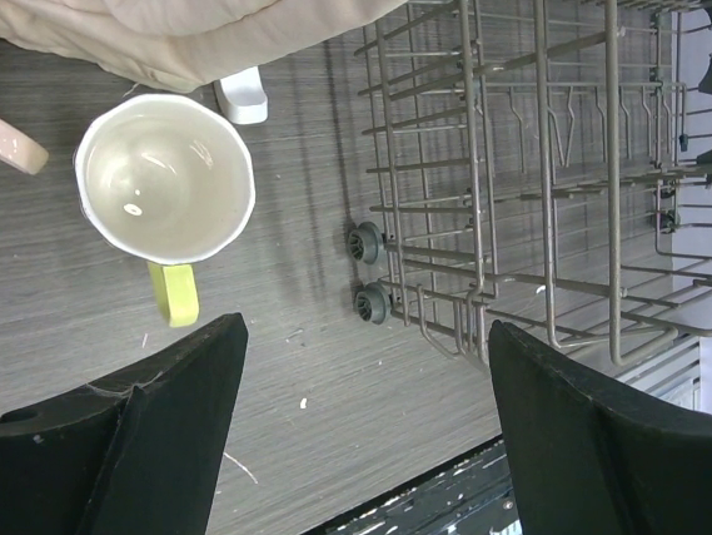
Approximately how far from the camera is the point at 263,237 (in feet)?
1.258

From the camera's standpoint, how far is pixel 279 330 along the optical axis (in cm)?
39.7

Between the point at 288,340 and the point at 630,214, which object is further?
the point at 630,214

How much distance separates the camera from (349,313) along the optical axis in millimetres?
428

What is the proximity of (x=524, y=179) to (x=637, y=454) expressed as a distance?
493 millimetres

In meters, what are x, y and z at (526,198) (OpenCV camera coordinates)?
(0.184, -0.074, 0.522)

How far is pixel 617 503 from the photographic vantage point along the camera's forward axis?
71 millimetres

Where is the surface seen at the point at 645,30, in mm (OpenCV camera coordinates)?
(358, -293, 588)

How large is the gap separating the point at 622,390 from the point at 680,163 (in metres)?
0.729

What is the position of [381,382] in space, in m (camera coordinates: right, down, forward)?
(0.023, 0.106, 0.451)

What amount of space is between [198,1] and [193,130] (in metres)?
0.110

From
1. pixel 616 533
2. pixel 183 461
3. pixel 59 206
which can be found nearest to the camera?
pixel 616 533

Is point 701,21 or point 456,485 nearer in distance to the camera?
point 456,485

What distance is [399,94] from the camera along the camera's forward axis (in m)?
0.416

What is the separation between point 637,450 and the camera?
0.216 feet

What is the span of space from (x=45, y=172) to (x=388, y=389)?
31.8 centimetres

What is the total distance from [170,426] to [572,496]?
7.7cm

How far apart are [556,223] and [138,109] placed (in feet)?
1.491

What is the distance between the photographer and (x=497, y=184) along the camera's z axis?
50.2 cm

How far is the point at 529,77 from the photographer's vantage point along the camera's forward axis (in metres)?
0.504

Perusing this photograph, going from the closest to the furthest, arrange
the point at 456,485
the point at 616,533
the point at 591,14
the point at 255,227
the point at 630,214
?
1. the point at 616,533
2. the point at 255,227
3. the point at 456,485
4. the point at 591,14
5. the point at 630,214

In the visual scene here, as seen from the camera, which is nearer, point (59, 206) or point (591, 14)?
point (59, 206)

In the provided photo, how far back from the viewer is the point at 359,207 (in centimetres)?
42.3
